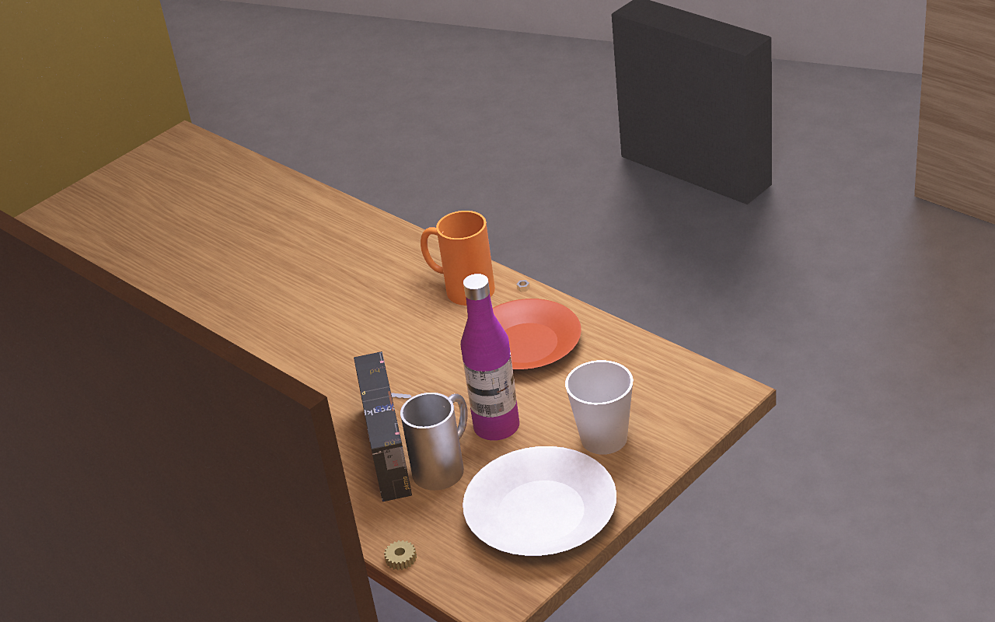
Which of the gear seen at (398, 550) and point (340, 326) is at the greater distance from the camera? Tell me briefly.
I'd go with point (340, 326).
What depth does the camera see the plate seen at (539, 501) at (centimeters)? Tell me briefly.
Looks like 192 centimetres.
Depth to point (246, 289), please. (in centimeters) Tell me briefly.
That's 234 centimetres.
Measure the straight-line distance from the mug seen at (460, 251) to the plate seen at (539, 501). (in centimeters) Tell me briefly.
Roughly 43 centimetres in a straight line.
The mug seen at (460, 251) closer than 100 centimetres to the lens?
no
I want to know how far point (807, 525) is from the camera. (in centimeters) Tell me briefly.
Point (807, 525) sits about 309 centimetres away.
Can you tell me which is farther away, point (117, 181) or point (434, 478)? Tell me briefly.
Point (117, 181) is farther.
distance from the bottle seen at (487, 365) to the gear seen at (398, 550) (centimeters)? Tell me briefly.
The distance is about 25 centimetres.
